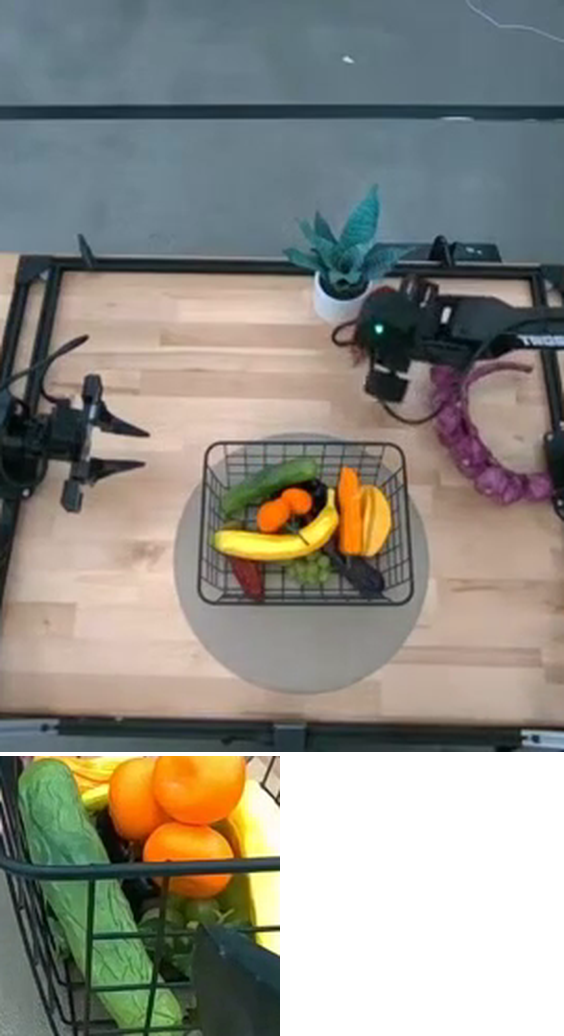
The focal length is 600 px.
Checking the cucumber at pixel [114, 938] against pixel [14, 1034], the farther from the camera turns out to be pixel [14, 1034].
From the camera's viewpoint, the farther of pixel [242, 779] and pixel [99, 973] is pixel [242, 779].
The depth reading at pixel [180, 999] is 274 mm.
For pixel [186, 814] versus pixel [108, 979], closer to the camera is pixel [108, 979].
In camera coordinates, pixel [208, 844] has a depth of 301 mm.
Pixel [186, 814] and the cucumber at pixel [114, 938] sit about 91 mm from each other.
